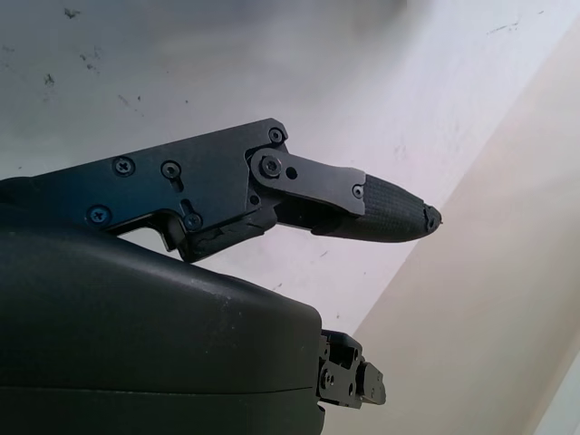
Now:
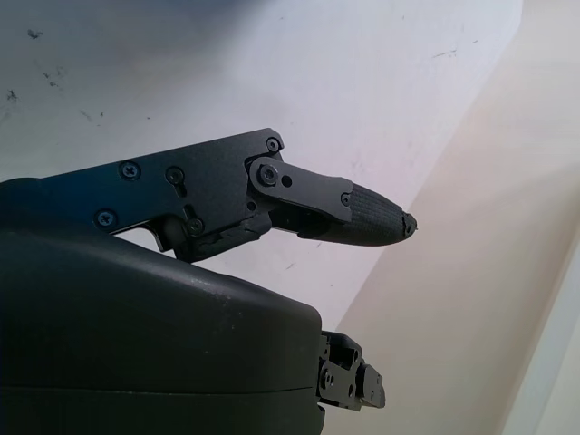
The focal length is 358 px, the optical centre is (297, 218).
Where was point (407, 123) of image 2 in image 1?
[456, 106]
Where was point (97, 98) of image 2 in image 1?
[134, 81]
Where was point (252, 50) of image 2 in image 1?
[295, 26]
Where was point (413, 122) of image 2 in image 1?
[463, 105]
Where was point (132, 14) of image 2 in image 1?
out of view
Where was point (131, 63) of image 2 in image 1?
[169, 43]
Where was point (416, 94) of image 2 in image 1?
[468, 74]
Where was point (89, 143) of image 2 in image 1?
[125, 129]
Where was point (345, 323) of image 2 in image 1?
[376, 311]
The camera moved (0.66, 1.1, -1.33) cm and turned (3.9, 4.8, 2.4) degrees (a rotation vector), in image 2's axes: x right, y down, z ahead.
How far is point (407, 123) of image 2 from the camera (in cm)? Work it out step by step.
Match in image 1: (456, 106)
Lens distortion: small
Corrected for the turn = (456, 106) rotated by (-3.9, -4.8, -2.4) degrees = (415, 130)
Shift in x = 415 - 407 = 8 px, too small to triangulate
Estimated depth ~ 49.8 cm
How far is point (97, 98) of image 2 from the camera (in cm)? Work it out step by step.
Match in image 1: (134, 81)
Lens distortion: small
Corrected for the turn = (134, 81) rotated by (-3.9, -4.8, -2.4) degrees = (95, 111)
Shift in y = 111 - 98 = 13 px
Pixels from centre = 111 - 218 = -107 px
Depth = (focal length * move down - pixels from centre * move ahead) / shift = (358 * 1.1 - (-107) * (-1.33)) / 13 = (393.8 - 142.31) / 13 = 251.49 / 13 = 19.3 cm
